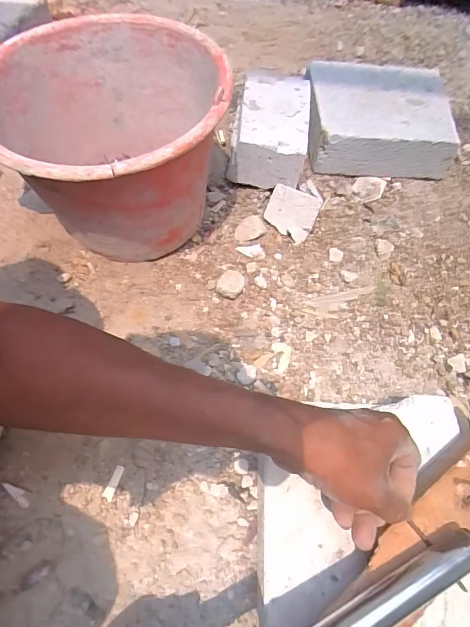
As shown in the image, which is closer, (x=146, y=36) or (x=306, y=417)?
(x=306, y=417)

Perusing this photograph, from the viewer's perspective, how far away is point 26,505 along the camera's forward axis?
420mm

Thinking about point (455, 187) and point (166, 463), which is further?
point (455, 187)

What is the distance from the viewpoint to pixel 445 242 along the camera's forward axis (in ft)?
1.97

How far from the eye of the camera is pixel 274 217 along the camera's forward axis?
1.950 ft

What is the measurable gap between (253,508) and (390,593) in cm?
17.7

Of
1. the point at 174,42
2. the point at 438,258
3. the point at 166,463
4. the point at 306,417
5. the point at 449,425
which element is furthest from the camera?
the point at 438,258

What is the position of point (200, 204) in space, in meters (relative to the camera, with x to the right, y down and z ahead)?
(-0.047, -0.146, 0.541)

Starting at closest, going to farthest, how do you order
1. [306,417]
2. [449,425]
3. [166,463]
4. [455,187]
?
[306,417]
[449,425]
[166,463]
[455,187]

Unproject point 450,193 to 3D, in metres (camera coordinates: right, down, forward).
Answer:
(0.346, -0.194, 0.645)

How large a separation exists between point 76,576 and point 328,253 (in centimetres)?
49.2

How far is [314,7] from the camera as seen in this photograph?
85.3 cm

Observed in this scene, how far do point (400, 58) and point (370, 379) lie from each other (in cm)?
64.2

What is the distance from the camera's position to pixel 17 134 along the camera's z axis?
495 millimetres

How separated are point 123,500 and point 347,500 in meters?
0.26

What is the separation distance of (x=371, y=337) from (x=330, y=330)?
5.3 centimetres

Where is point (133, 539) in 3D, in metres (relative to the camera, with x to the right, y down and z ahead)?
(-0.104, 0.232, 0.412)

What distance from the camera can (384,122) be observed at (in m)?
0.60

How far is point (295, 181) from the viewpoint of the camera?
0.60 meters

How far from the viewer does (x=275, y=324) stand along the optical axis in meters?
0.53

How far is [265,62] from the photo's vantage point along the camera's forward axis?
2.515ft

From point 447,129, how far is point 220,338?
45.6cm

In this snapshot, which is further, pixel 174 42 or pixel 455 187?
pixel 455 187
